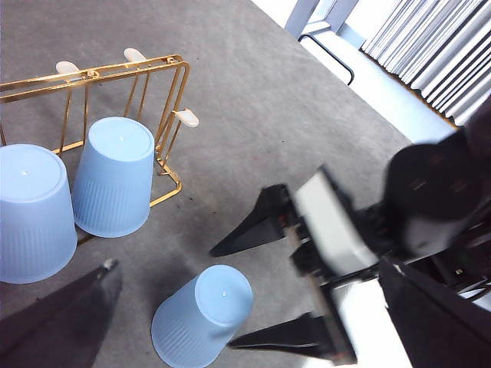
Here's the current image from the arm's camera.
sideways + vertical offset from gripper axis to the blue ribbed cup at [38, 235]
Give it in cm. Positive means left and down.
(16.8, 6.3)
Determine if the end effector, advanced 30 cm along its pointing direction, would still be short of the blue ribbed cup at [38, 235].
nope
